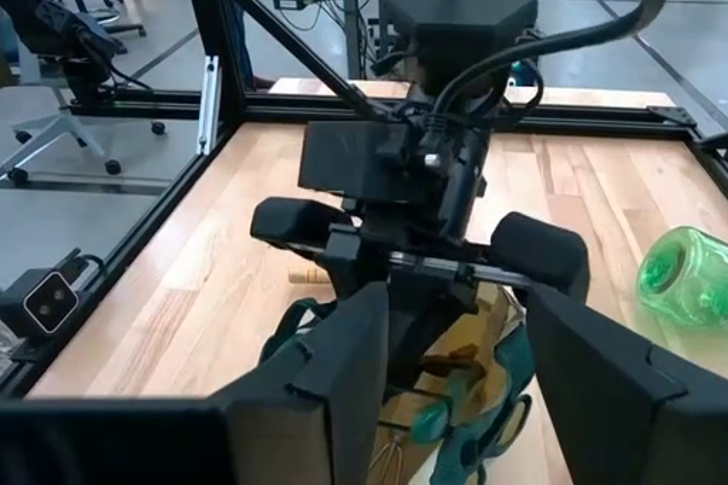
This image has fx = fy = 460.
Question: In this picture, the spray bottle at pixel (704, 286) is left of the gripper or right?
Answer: right

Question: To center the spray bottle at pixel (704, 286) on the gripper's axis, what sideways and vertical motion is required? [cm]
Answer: 23.8 centimetres right, then 13.3 centimetres down

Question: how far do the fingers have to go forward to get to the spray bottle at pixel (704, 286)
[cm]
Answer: 26.5 centimetres

